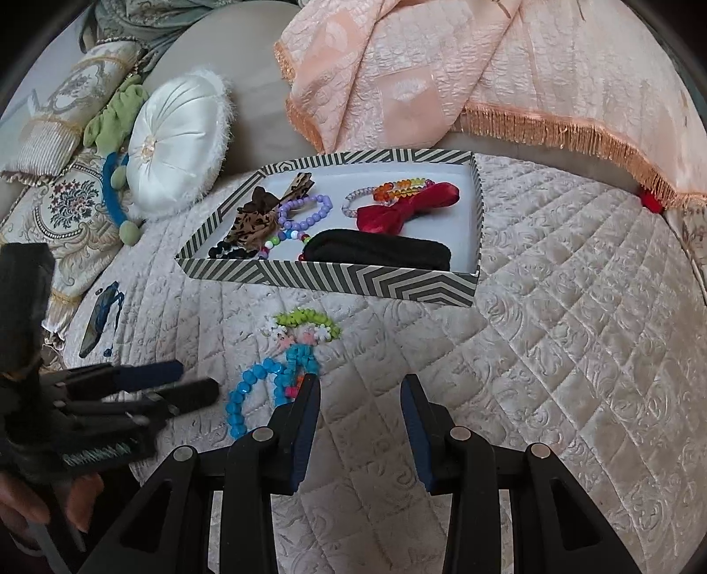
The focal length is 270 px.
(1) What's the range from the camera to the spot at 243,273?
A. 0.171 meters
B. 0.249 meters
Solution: B.
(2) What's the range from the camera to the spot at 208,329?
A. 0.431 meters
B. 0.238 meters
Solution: B.
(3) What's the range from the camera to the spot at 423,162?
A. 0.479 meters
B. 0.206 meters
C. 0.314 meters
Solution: C.
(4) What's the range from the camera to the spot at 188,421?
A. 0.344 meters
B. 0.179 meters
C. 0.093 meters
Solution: B.
